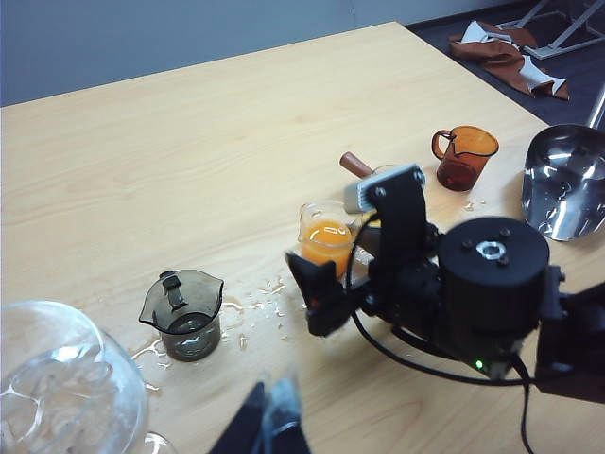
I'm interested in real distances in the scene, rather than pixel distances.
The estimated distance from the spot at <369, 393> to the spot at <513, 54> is 2574 mm.
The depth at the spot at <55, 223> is 453 mm.
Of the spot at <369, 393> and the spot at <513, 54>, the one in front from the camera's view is the spot at <369, 393>.
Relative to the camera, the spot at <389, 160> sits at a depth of 573 mm.
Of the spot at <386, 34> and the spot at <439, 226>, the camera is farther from the spot at <386, 34>.
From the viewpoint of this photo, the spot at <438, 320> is 303 mm away.
